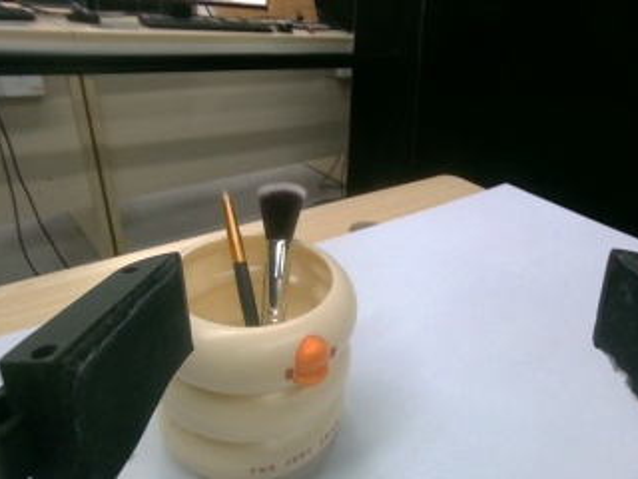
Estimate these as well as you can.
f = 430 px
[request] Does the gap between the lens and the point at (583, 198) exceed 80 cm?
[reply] Yes
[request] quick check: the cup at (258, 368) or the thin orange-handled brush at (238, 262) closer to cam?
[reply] The cup
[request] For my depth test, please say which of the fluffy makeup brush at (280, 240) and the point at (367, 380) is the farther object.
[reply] The point at (367, 380)
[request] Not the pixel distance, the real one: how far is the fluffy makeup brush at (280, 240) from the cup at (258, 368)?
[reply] 7.7 cm
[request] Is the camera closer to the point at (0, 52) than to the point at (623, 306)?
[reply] No
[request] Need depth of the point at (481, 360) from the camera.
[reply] 30.6 cm
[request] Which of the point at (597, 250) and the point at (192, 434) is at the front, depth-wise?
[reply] The point at (192, 434)
